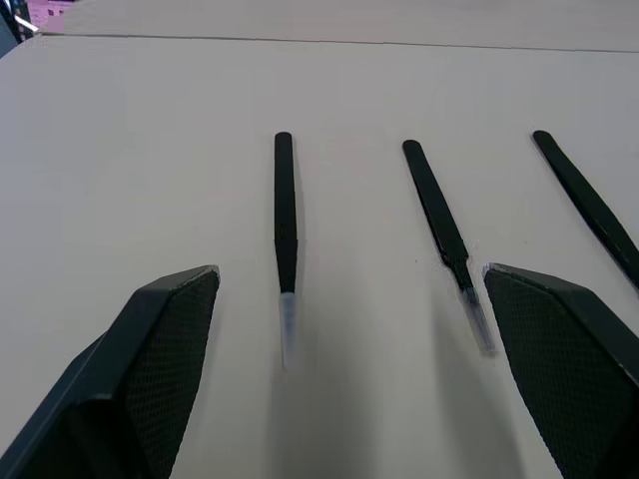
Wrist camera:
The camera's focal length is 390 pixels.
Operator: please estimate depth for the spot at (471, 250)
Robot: 14.1 centimeters
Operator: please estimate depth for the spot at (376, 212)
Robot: 15.1 centimeters
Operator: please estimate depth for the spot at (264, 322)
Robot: 12.0 centimeters
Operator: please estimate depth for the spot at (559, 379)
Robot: 7.1 centimeters
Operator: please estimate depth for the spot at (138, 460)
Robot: 6.1 centimeters
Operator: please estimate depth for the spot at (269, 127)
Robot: 18.1 centimeters
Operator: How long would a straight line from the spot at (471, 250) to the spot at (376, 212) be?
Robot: 3.7 centimeters
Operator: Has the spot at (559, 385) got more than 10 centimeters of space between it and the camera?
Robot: no
